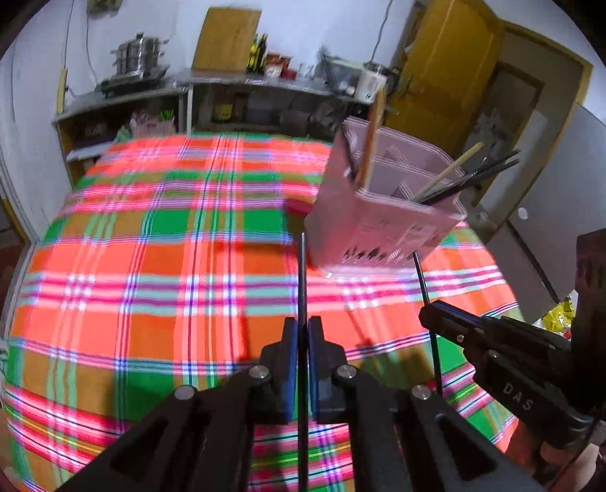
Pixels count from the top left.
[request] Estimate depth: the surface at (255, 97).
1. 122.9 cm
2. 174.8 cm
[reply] 1.
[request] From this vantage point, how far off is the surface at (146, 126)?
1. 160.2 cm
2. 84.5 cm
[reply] 2.
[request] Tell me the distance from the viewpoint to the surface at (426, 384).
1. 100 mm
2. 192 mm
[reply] 2.
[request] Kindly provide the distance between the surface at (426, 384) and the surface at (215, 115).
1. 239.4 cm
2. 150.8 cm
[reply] 2.
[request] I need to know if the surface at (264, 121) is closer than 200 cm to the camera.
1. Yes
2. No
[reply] 1.
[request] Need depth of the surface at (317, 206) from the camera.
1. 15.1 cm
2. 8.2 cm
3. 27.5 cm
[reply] 3.
